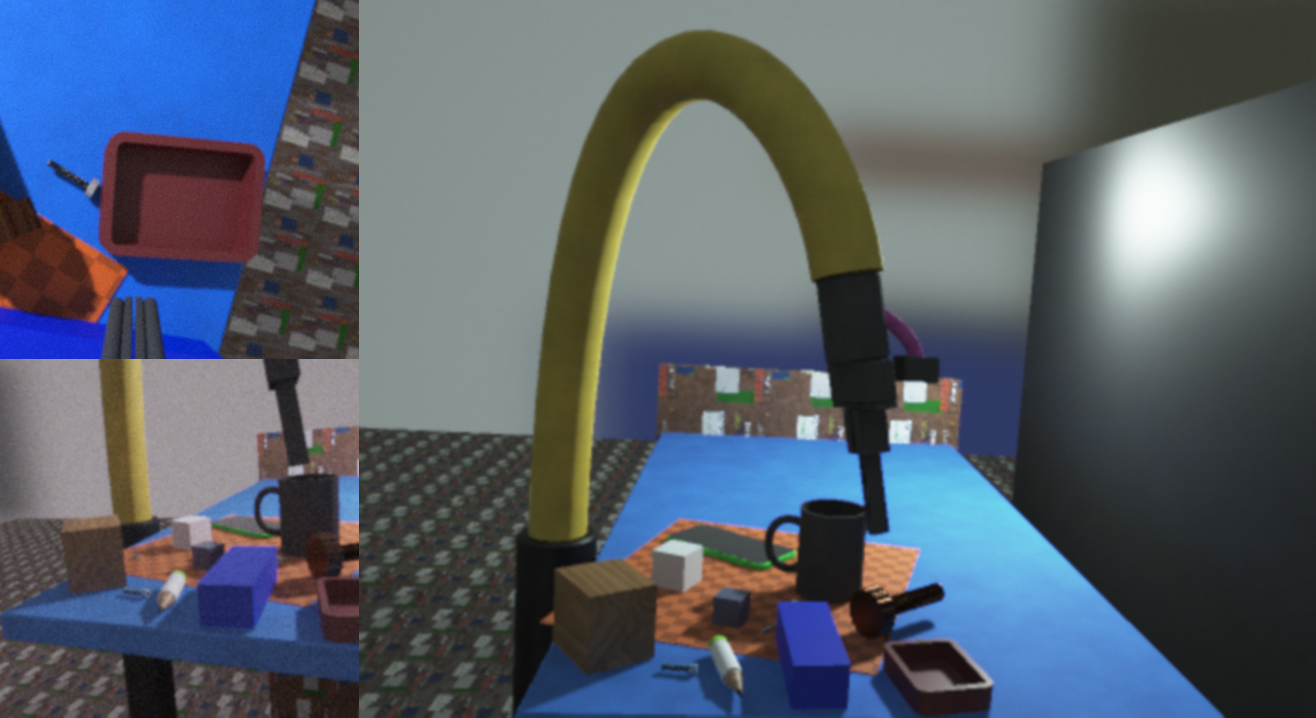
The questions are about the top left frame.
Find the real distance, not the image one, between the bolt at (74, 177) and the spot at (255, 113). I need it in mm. They're about 121 mm apart.
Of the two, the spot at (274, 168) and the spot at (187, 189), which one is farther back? It would be the spot at (274, 168).
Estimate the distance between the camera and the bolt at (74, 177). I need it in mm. Roughly 238 mm.
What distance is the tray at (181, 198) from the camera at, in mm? It's 259 mm away.
